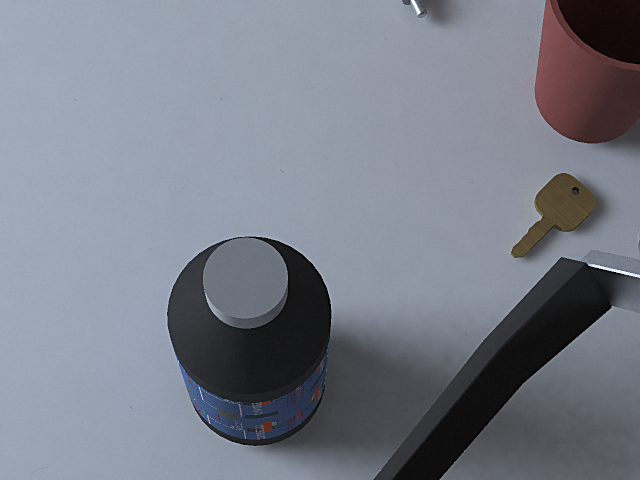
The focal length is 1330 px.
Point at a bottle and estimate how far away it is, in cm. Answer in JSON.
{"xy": [251, 338], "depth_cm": 48.4}
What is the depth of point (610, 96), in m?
0.586
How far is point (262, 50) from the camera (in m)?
0.665
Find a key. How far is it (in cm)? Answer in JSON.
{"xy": [557, 210], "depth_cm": 63.6}
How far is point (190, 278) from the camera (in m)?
0.505
